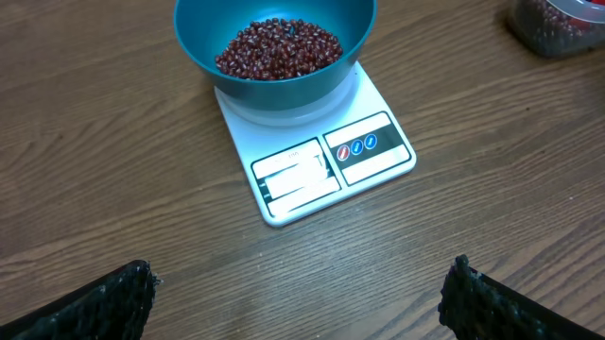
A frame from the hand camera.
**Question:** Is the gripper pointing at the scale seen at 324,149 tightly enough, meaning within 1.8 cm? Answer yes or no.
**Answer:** no

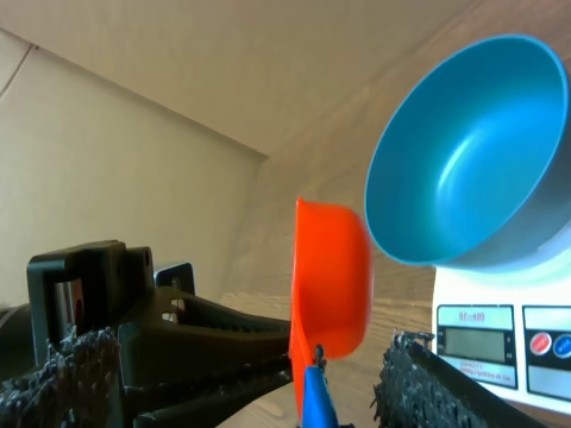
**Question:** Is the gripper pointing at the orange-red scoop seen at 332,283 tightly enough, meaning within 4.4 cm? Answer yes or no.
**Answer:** yes

